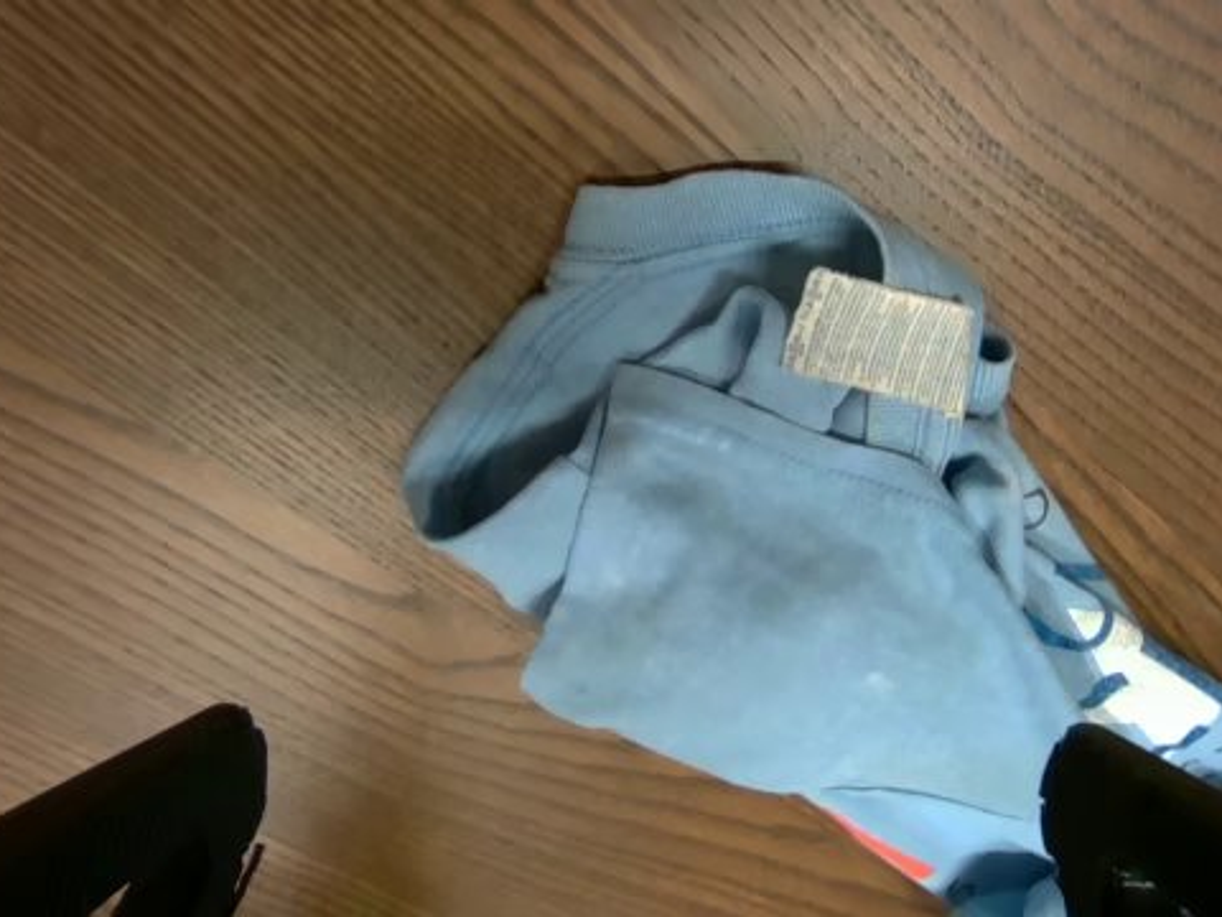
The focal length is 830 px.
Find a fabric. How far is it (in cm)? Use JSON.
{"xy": [790, 556], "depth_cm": 22.2}
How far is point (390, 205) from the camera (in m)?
0.206
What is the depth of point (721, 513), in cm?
21.9
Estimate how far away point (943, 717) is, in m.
0.249
